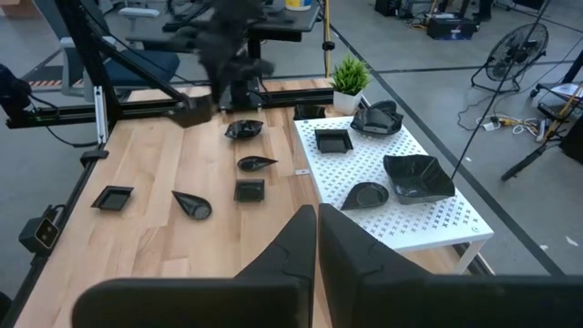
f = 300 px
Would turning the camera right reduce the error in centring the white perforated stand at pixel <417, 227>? Yes.
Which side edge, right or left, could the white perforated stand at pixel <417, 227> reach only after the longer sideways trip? Left.
